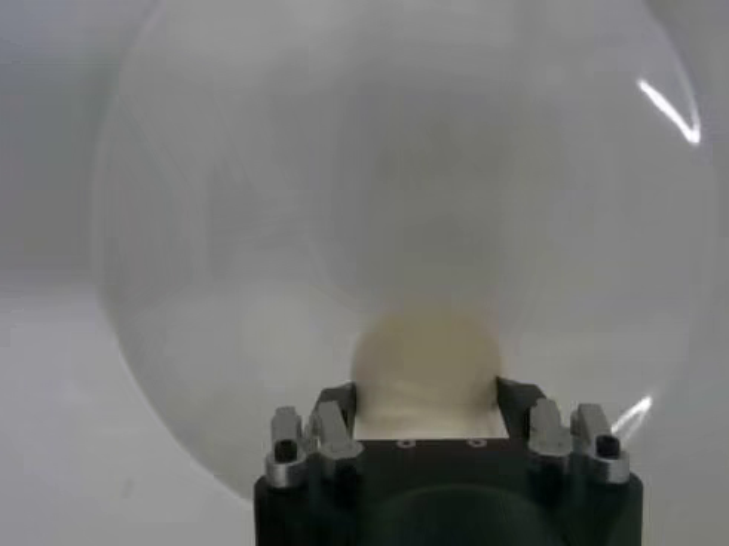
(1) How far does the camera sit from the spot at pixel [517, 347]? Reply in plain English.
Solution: The range from the camera to the spot at pixel [517, 347] is 26.1 centimeters.
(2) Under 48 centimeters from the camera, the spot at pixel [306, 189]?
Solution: yep
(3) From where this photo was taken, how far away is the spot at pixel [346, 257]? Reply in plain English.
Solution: In camera coordinates, the spot at pixel [346, 257] has a depth of 24.5 centimeters.
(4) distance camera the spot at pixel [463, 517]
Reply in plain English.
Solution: From the viewpoint of this photo, the spot at pixel [463, 517] is 12.7 centimeters away.
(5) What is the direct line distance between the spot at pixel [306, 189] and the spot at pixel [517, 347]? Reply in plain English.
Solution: In the real scene, the spot at pixel [306, 189] and the spot at pixel [517, 347] are separated by 13.9 centimeters, point to point.
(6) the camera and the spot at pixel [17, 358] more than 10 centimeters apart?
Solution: yep
